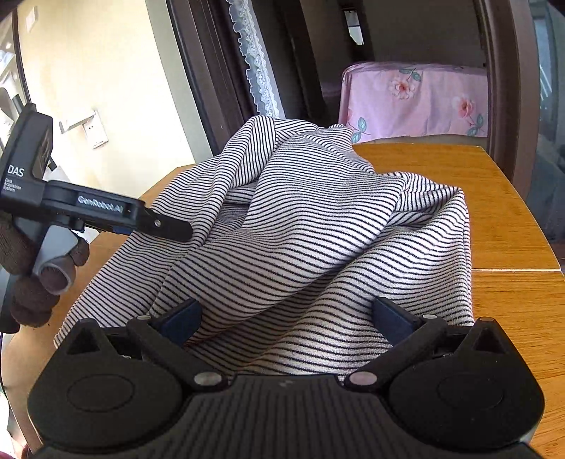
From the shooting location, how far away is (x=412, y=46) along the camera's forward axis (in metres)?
2.102

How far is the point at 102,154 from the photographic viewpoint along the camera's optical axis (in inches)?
28.74

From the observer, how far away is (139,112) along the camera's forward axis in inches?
23.27

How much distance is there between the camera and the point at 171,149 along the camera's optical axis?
0.651 metres

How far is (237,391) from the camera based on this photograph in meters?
0.053

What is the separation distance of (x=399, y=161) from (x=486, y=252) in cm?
21.2

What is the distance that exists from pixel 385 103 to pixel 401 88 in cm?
10.7

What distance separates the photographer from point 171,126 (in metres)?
0.602

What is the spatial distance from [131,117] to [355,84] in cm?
91.1

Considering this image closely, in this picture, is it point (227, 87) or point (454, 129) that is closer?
point (227, 87)

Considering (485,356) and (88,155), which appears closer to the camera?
(485,356)

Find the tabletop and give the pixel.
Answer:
(515,270)

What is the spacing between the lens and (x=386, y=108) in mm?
1018

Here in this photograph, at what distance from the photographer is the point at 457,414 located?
3.9 cm

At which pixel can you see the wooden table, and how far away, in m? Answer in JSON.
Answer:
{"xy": [508, 226], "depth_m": 0.212}

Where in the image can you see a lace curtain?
[254,60]

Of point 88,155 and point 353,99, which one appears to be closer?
point 88,155

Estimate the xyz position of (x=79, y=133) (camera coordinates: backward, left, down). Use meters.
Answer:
(-0.694, 0.768, -0.395)

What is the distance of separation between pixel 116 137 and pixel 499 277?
3.115 ft

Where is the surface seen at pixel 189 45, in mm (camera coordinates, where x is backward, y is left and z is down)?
(-525, 258, -517)
